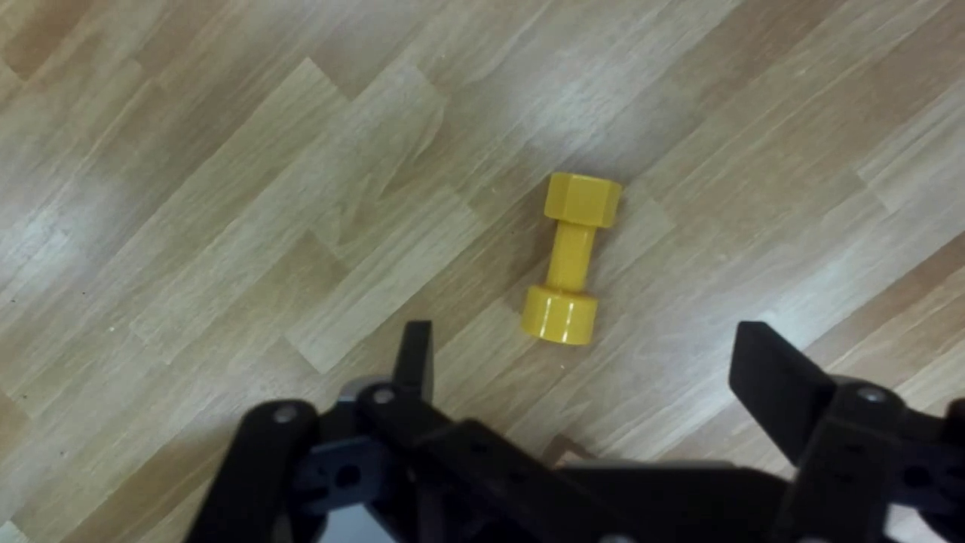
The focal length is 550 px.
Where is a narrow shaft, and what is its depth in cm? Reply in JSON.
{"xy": [574, 234], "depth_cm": 22.4}
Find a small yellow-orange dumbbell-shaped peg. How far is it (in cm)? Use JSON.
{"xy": [584, 197], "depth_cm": 21.8}
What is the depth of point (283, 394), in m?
0.269
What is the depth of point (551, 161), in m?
0.242
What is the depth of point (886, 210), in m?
0.239
